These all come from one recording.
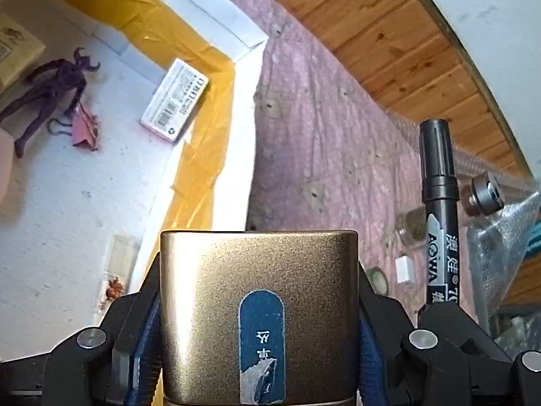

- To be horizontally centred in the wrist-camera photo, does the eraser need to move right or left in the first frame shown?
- right
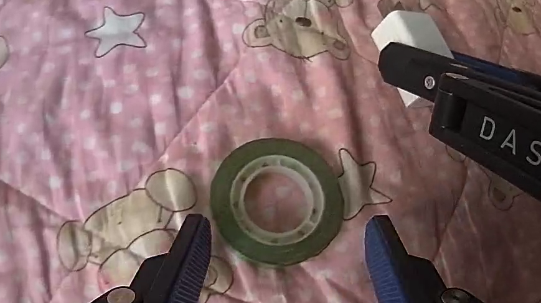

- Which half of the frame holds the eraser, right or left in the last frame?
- right
